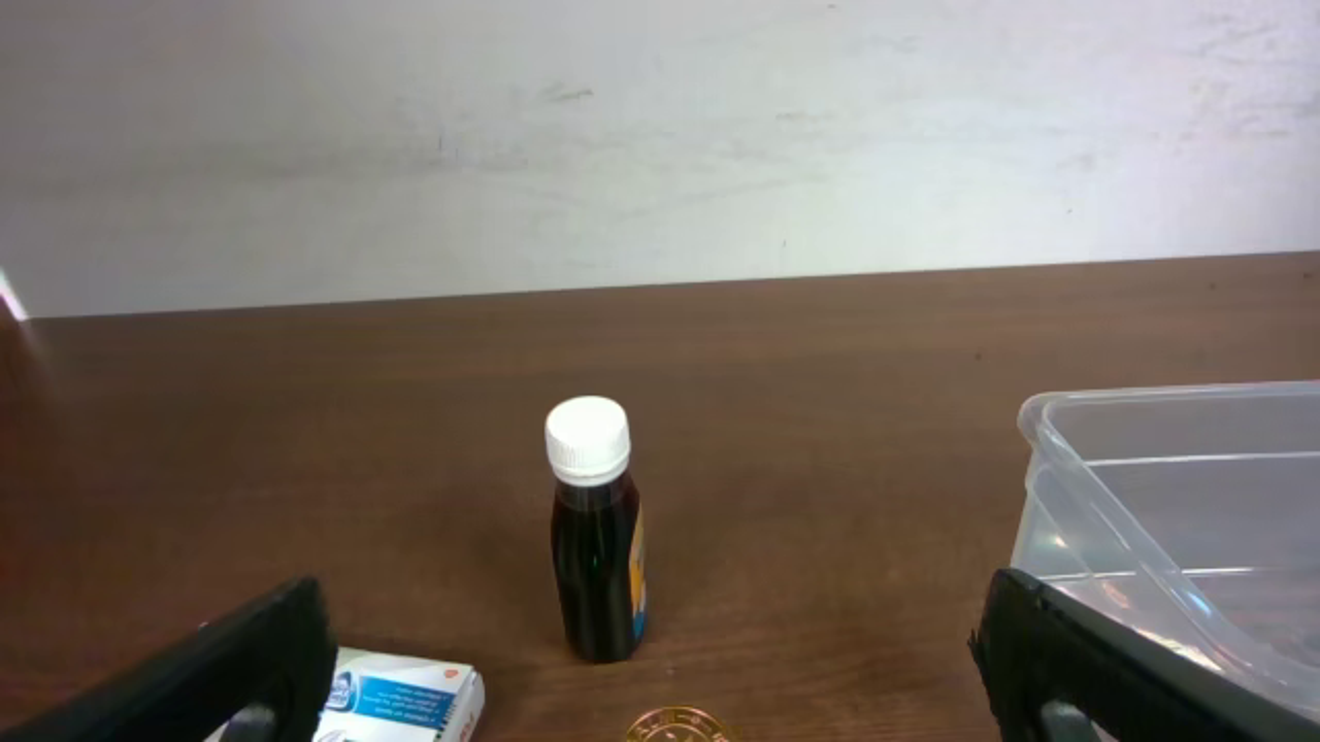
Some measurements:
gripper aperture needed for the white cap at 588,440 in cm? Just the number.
2.9
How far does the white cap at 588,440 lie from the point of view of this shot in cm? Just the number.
23.7
